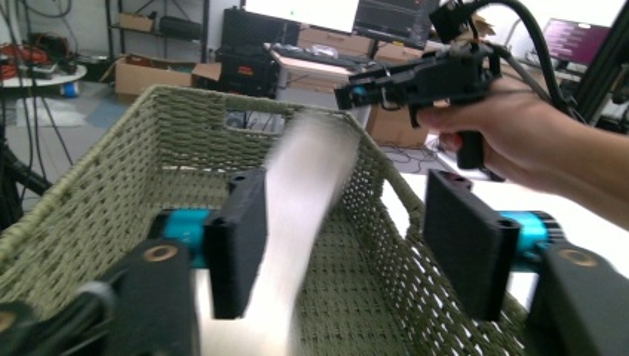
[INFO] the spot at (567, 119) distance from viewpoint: 0.8 feet
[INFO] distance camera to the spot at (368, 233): 1.2 feet
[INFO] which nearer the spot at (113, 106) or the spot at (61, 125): The spot at (61, 125)
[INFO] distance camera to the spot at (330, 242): 1.2 feet
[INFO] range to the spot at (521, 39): 10.5 feet
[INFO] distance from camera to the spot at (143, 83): 7.7 feet
